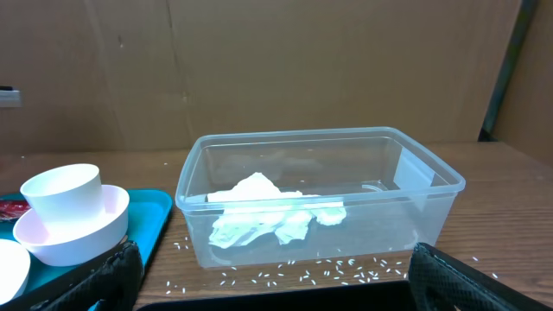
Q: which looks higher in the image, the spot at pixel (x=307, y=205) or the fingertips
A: The spot at pixel (x=307, y=205)
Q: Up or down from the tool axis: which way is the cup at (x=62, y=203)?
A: down
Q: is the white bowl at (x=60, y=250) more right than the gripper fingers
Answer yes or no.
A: No
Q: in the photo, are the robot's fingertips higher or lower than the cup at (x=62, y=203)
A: Lower
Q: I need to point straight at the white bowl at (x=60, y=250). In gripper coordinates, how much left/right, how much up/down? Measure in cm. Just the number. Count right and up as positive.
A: (-22.7, -14.4)
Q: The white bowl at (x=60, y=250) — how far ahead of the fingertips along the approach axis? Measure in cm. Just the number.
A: 15.2
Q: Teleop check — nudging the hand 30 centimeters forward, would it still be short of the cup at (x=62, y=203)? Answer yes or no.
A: No
